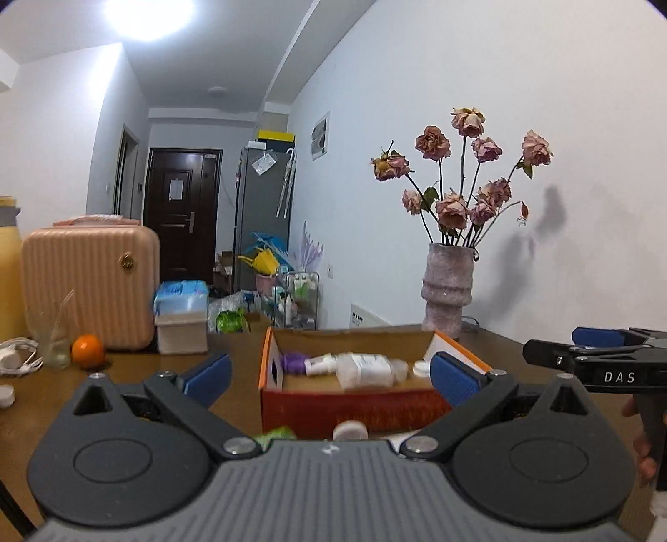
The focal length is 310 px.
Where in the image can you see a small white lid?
(6,396)

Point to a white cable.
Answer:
(16, 354)

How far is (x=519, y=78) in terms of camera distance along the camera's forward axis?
0.668 metres

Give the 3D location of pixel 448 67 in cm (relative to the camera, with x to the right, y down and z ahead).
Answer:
(45.7, -82.9, 96.0)

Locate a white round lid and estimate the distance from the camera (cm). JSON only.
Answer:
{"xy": [350, 429], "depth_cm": 31.8}

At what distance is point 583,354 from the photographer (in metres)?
0.143

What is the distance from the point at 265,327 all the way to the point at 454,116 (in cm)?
209.5

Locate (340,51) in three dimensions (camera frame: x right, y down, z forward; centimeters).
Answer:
(6.3, -179.5, 198.8)

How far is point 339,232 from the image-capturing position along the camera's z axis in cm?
198.2

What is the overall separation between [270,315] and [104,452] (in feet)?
8.370

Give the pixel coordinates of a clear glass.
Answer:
(53,342)

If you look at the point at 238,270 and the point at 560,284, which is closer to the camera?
the point at 560,284

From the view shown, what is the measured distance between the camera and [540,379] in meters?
0.507

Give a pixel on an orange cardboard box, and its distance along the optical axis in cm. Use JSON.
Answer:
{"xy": [346, 407], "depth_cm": 34.2}

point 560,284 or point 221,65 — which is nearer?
point 560,284

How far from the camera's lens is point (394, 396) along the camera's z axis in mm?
350

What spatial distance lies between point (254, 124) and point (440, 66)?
4015mm

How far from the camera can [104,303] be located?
0.454 metres

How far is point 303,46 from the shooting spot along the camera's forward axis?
2119 millimetres

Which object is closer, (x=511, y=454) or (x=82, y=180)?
(x=511, y=454)

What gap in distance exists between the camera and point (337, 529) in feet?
0.121

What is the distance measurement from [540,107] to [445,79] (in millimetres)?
495
